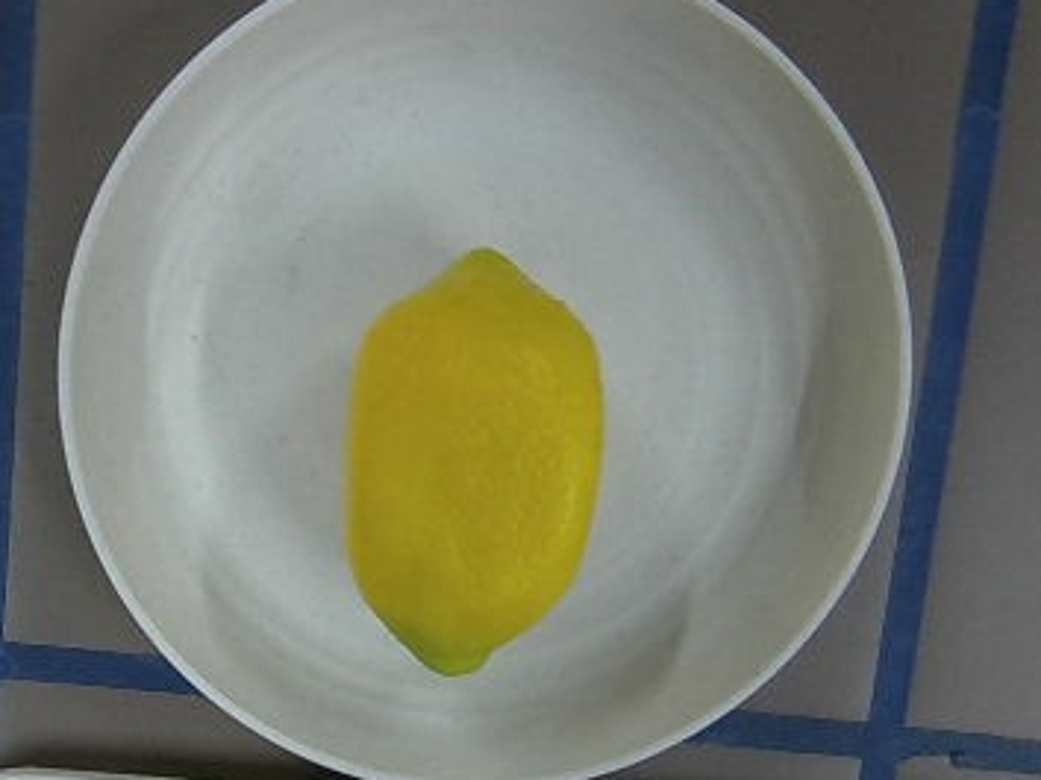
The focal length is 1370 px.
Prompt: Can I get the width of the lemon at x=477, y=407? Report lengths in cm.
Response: 5.2cm wide.

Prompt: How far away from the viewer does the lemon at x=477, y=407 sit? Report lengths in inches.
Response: It's roughly 11.1in from the lens.

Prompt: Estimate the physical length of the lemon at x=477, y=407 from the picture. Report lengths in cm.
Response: Approximately 9.5cm.

